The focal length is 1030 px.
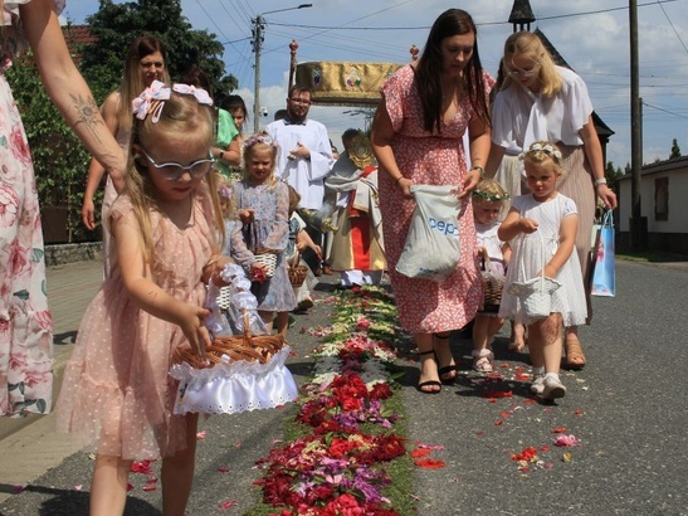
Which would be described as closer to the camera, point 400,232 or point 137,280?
point 137,280

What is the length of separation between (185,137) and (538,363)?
10.6ft

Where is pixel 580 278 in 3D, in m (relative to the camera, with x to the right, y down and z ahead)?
(1.41, 0.12, 6.16)

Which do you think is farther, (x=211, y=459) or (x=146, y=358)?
(x=211, y=459)

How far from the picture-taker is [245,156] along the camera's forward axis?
25.8 feet

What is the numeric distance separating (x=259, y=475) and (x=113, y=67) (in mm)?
27722

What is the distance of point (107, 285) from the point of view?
336cm

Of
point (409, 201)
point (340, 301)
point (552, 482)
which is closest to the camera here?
point (552, 482)

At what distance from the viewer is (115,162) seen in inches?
134

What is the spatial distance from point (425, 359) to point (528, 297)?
783 mm

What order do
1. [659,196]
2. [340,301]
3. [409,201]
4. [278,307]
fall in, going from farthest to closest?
[659,196] → [340,301] → [278,307] → [409,201]

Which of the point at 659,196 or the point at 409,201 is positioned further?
the point at 659,196

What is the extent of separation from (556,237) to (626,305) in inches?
225

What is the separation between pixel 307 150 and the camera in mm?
11414

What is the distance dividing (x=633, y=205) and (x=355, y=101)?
14.9 metres

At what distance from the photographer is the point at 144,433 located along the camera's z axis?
10.5 feet

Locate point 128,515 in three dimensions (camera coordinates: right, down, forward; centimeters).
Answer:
(-80, 96, 386)

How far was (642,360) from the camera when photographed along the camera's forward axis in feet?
23.5

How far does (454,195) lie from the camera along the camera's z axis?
20.3 ft

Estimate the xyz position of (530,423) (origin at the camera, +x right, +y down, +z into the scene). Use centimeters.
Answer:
(94, 83, 521)

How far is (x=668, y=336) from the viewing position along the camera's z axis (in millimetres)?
8505

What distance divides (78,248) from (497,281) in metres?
10.6

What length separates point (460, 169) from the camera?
6.46 m
